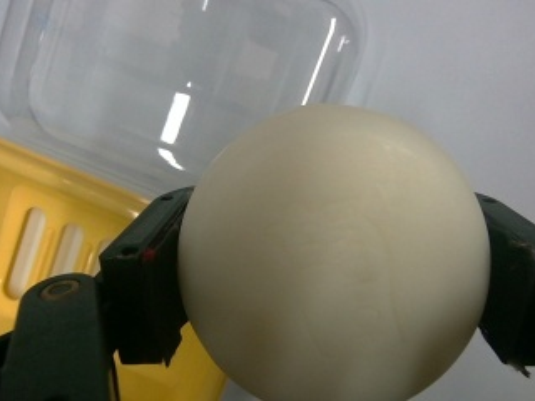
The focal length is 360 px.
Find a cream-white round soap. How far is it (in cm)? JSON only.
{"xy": [335, 243], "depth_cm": 6.7}
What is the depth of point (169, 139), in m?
0.157
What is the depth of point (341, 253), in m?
0.067
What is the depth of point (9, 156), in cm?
12.5
